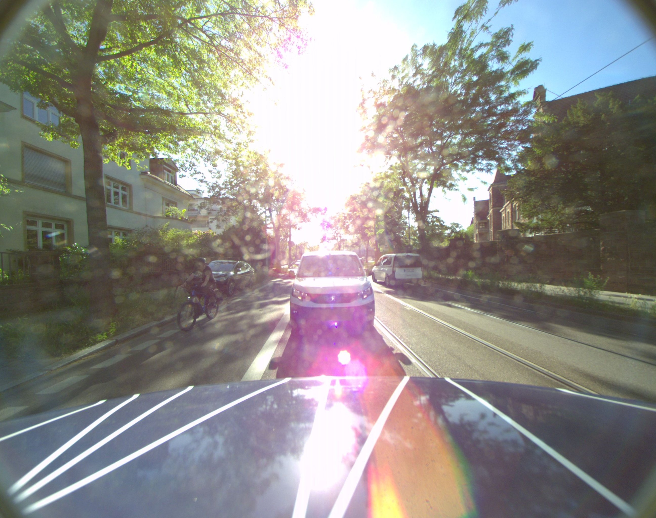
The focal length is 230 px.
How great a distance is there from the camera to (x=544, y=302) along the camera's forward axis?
24.7 feet

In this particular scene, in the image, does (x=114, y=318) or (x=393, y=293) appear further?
(x=393, y=293)

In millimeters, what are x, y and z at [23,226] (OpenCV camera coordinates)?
(-13789, -1580, 10396)

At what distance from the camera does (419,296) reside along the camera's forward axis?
33.0 ft

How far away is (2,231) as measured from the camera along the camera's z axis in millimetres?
9711

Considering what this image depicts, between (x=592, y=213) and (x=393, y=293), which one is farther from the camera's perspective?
(x=592, y=213)

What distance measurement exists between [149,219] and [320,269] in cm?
1829

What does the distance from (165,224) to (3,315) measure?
47.4ft

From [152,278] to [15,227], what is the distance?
574 centimetres

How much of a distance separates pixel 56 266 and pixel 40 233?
6926 mm

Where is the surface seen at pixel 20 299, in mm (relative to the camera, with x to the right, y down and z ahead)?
(-8503, 1030, 6345)

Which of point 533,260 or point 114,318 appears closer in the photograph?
point 114,318

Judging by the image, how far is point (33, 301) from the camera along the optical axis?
663 centimetres

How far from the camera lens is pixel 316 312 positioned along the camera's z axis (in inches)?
169

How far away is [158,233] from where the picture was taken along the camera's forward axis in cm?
1706

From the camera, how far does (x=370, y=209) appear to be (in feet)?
88.7

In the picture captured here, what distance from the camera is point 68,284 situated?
7653mm

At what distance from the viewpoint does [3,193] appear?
30.1ft

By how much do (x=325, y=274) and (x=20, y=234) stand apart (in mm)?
14200

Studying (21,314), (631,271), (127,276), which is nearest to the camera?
(21,314)

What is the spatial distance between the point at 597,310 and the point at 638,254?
349 centimetres

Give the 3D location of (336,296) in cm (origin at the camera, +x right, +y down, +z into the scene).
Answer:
(14, 65, 435)

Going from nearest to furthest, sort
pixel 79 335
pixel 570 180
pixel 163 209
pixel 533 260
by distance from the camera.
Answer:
pixel 79 335 → pixel 533 260 → pixel 570 180 → pixel 163 209
